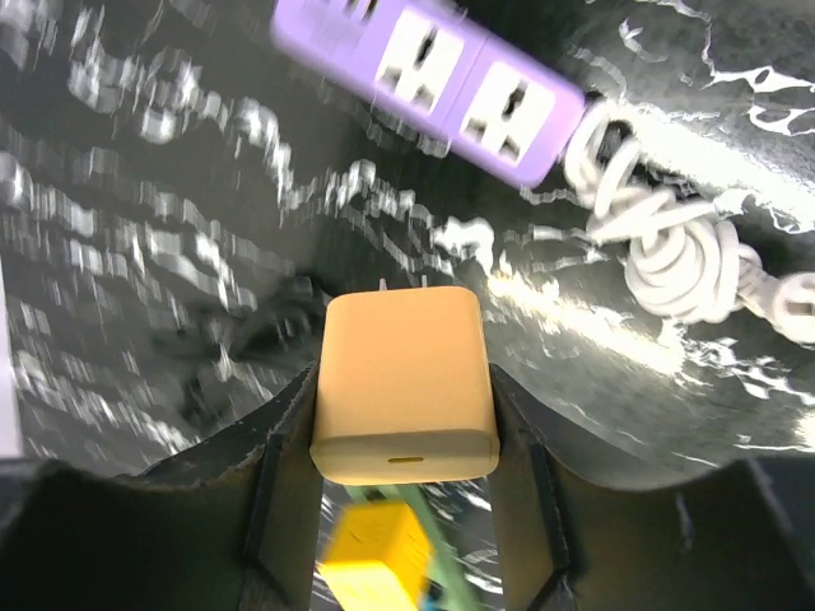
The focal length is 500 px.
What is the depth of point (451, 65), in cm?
23.7
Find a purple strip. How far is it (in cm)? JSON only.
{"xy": [445, 83], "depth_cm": 24.1}
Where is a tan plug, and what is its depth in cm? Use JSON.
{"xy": [405, 363], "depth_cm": 12.1}
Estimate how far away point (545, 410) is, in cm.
10.5
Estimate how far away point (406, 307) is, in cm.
13.3
